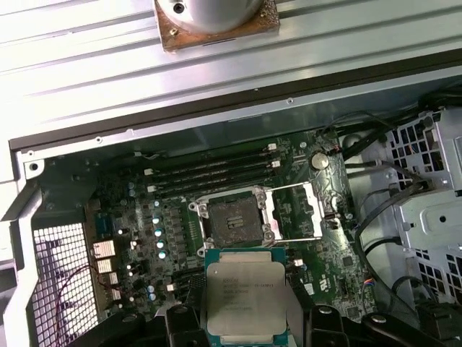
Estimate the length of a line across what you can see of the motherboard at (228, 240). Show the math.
Real span ≈ 30.2 cm
Endpoints: (94, 259), (355, 223)
Apparent span = √((355 − 94)² + (259 − 223)²) = 263 px
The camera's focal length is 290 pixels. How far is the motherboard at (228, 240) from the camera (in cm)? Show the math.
Depth = focal length × real span ÷ apparent span = 290 × 30.2 ÷ 263 = 33.3 cm
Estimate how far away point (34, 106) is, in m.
0.37
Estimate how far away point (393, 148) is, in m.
0.35
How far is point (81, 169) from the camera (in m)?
0.27
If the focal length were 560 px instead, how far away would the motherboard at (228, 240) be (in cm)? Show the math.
Depth = focal length × real span ÷ apparent span = 560 × 30.2 ÷ 263 = 64.3 cm
